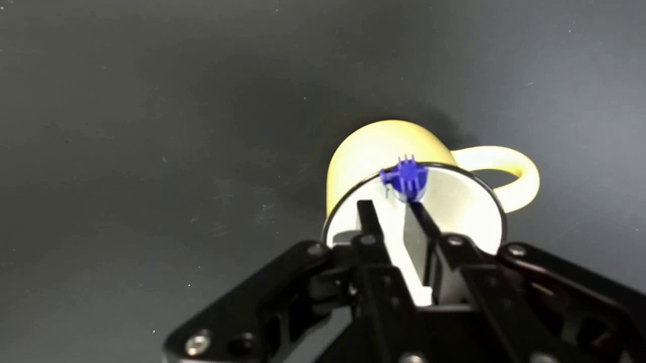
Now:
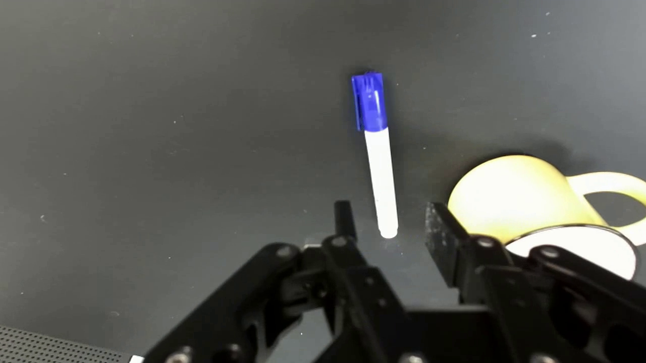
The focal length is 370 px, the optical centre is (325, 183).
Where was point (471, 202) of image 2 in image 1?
[345, 159]
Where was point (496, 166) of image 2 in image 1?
[378, 126]
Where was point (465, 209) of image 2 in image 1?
[339, 167]
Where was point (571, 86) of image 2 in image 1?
[457, 49]
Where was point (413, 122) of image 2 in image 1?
[294, 64]
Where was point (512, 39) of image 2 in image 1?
out of view
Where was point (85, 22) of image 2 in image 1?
out of view
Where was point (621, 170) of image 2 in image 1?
hidden
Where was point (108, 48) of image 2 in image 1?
out of view
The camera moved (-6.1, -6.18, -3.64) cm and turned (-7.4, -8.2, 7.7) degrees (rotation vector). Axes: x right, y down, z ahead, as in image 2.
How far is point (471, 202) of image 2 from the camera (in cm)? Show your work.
Same point in image 1: (345, 159)
Lens distortion: small
Corrected for the turn = (345, 159) rotated by (7.4, 8.2, -7.7) degrees = (393, 103)
Disparity in y = 103 - 202 = -99 px
Pixels from centre = 103 - 183 = -80 px
Depth = (focal length * move down - pixels from centre * move ahead) / disparity = (370 * (-6.18) - (-80) * (-3.64)) / (-99) = (-2286.6 - 291.2) / (-99) = -2577.8 / (-99) = 26.0 cm
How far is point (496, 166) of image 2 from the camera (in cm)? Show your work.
Same point in image 1: (378, 126)
Lens distortion: small
Corrected for the turn = (378, 126) rotated by (7.4, 8.2, -7.7) degrees = (424, 63)
Disparity in y = 63 - 166 = -103 px
Pixels from centre = 63 - 183 = -120 px
Depth = (focal length * move down - pixels from centre * move ahead) / disparity = (370 * (-6.18) - (-120) * (-3.64)) / (-103) = (-2286.6 - 436.8) / (-103) = -2723.4 / (-103) = 26.4 cm
